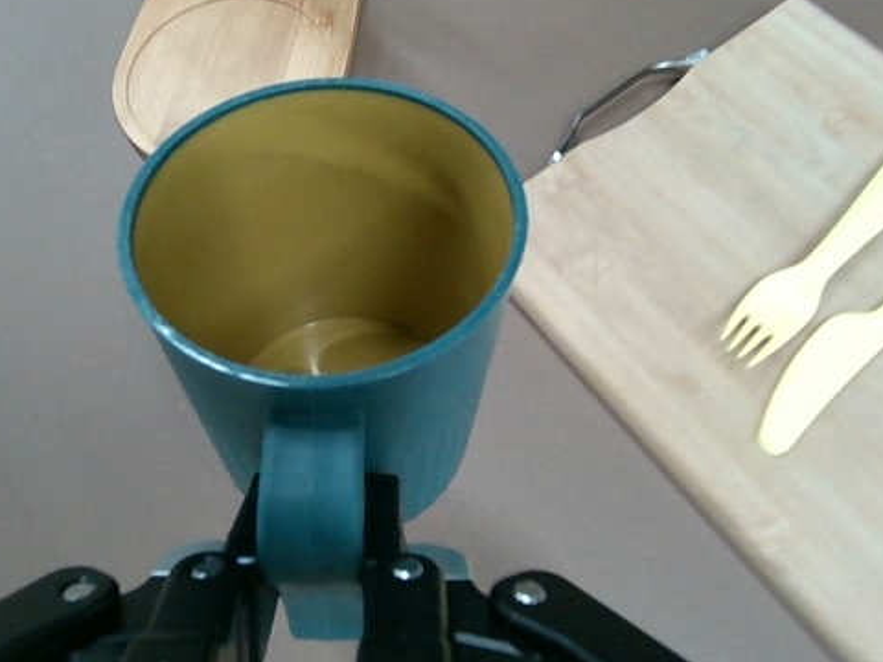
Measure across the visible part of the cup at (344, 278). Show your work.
Real size ≈ 10.5 cm
Endpoints: (256, 90), (444, 489)
Apparent size = √((444 − 256)² + (489 − 90)²) = 441 px
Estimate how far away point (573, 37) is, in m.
0.416
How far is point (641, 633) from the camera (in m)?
0.102
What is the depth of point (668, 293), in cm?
32.7
